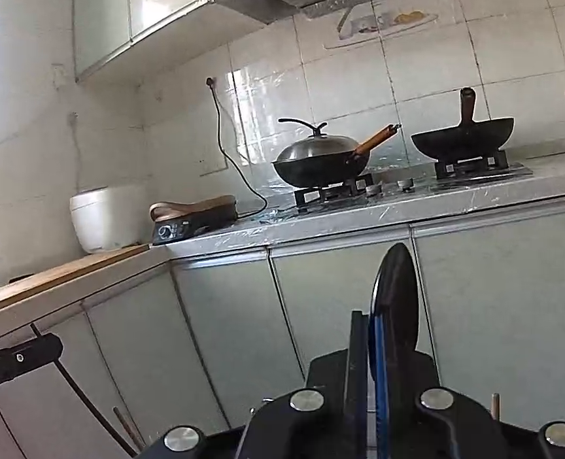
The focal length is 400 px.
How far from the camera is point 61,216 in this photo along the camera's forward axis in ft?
4.870

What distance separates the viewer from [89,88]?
165.7 centimetres

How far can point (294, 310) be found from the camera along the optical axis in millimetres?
1105

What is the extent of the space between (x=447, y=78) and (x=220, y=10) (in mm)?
861

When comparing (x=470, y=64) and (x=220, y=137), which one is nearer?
(x=470, y=64)

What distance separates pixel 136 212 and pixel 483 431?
1.472 metres

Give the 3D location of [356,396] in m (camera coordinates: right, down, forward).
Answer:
(0.016, 0.039, 0.086)

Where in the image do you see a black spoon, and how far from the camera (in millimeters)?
(398, 292), 122 millimeters

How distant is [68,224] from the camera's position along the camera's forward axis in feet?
4.978

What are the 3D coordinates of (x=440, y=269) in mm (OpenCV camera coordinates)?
(369, 96, 898)

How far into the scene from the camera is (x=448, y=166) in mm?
1110

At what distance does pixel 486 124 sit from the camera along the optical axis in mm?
932

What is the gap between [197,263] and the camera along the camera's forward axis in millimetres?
1226

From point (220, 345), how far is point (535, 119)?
1322mm

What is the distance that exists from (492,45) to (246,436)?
59.02 inches

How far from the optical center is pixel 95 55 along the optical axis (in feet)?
4.916

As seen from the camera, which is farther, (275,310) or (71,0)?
(71,0)

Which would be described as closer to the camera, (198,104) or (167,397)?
(167,397)
